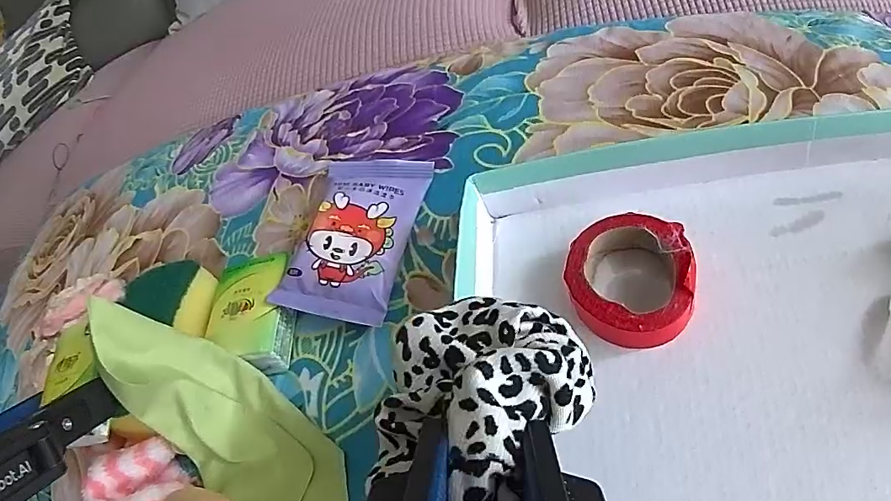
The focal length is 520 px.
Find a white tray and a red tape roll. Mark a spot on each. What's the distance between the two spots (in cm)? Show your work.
White tray: at (859, 474), depth ≈ 13.9 cm
Red tape roll: at (606, 317), depth ≈ 19.0 cm
Difference across the image ≈ 10.3 cm
Depth difference = 19.0 − 13.9 = 5.1 cm
Straight-line distance = √(difference across the image² + depth difference²) = √(10.3² + 5.1²) = 11.5 cm
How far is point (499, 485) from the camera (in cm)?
11.0
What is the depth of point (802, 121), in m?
0.192
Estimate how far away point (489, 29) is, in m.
0.421
